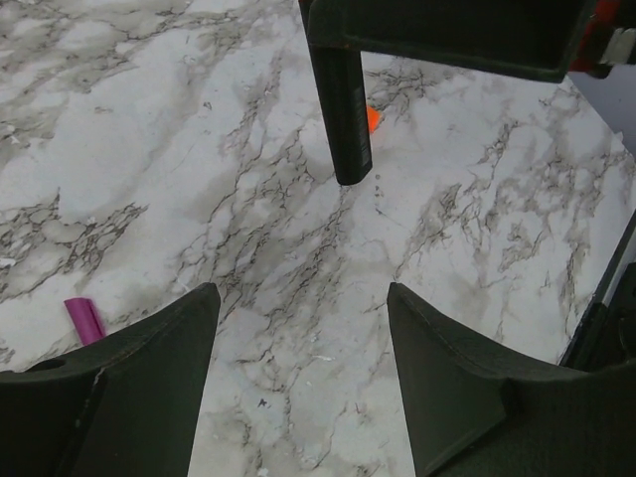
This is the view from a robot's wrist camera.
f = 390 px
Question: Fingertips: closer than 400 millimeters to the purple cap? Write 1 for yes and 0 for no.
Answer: 1

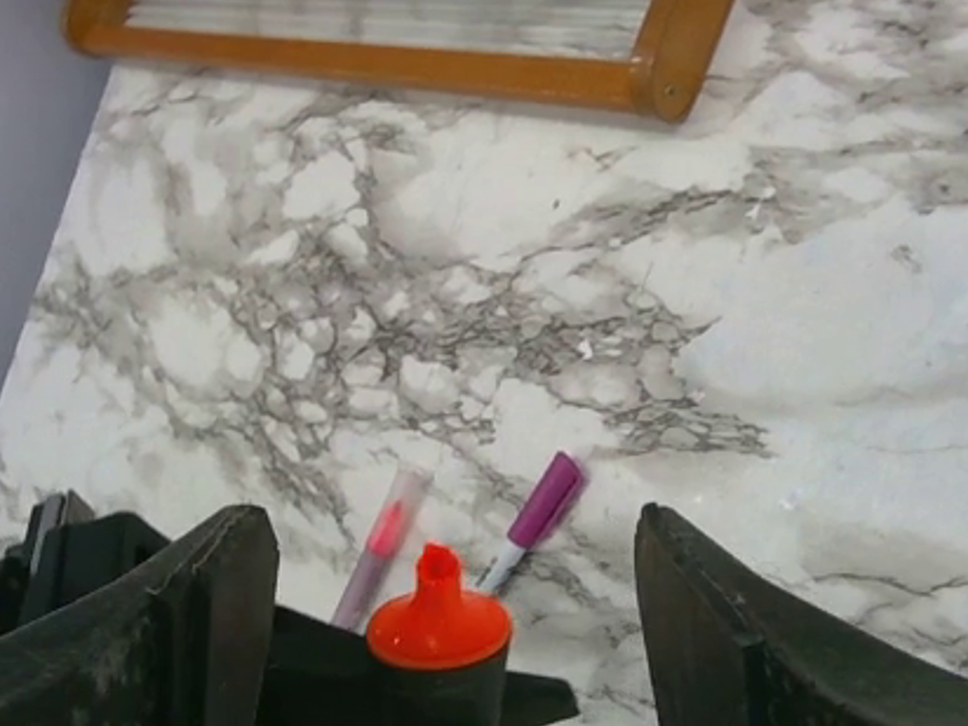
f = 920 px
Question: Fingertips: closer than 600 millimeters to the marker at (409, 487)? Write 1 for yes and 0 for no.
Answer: 1

